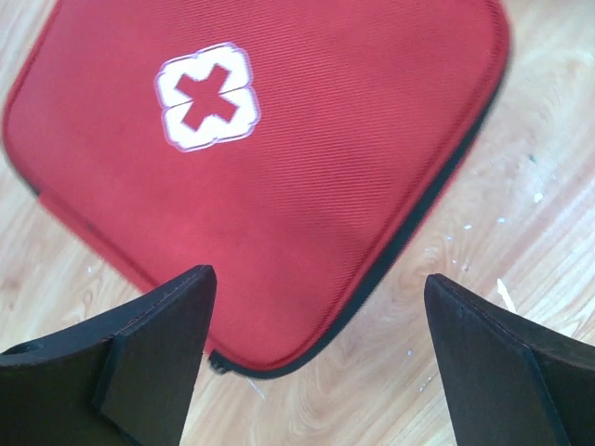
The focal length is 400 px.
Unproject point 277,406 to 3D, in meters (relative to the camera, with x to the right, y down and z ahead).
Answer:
(-0.015, 0.141, 0.306)

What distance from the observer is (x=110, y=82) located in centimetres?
24.1

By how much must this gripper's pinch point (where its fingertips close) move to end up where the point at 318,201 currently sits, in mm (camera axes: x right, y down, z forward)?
(3, -31, 51)

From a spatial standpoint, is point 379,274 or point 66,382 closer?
point 66,382

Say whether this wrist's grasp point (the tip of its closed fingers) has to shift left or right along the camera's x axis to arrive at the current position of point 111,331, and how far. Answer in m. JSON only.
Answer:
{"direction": "left", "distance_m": 0.047}

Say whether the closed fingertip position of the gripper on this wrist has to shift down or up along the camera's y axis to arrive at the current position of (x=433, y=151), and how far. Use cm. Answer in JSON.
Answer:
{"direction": "up", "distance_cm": 5.3}

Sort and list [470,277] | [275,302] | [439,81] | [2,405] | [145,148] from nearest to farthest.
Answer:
[2,405] < [439,81] < [275,302] < [145,148] < [470,277]

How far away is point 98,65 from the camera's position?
9.61 inches

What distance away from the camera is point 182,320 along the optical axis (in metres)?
0.116

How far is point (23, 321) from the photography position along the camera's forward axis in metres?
0.395

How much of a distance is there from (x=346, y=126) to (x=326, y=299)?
0.086m

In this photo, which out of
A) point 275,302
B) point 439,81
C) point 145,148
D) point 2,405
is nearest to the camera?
point 2,405

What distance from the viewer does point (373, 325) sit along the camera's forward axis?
28.3 cm

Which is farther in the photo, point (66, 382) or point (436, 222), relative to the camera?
point (436, 222)

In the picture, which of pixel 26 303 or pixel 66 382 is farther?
pixel 26 303

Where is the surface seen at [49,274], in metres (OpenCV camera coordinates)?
(-0.231, 0.048, 0.385)

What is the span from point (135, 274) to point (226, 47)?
136 mm

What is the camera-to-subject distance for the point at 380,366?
0.280 meters

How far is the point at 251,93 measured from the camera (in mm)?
211

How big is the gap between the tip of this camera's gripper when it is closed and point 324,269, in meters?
0.053

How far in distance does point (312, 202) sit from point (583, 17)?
21.2cm

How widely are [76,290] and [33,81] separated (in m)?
0.191

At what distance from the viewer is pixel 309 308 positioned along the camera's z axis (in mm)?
205

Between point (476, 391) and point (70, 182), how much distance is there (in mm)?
250

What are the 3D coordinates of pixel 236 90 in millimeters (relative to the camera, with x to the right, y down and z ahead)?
(-32, -70, 214)

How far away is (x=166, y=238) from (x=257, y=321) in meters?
0.069

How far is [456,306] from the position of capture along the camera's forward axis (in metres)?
0.110
